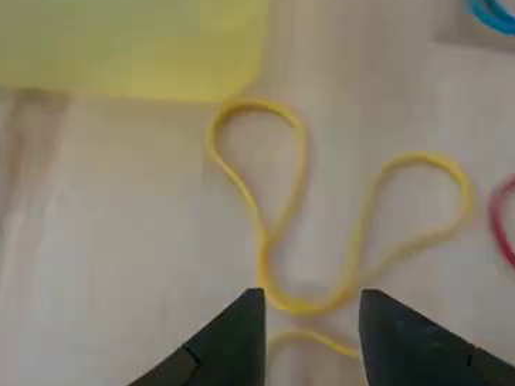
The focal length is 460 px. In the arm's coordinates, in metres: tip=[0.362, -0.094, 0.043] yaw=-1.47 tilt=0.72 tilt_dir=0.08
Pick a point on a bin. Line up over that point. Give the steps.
Bin: at (41, 33)
Spot straight below the gripper: (304, 330)
Gap right in the image: about -0.098 m
Gap up in the image: about 0.111 m
Image right, in the arm's axes = (cos(yaw), sin(yaw)) = (cos(-1.47), sin(-1.47)) = (0.101, -0.995)
Image up, in the arm's axes = (-sin(yaw), cos(yaw)) = (0.995, 0.101)
Move = gap right * image right + gap up * image up = -0.098 * (0.101, -0.995) + 0.111 * (0.995, 0.101) = (0.101, 0.109) m
New position = tip + move = (0.362, -0.094) + (0.101, 0.109) = (0.463, 0.015) m
Distance to move = sqrt(0.101^2 + 0.109^2) = 0.149 m
Already lined up (within 0.02 m)? 0.149 >= 0.02, so no
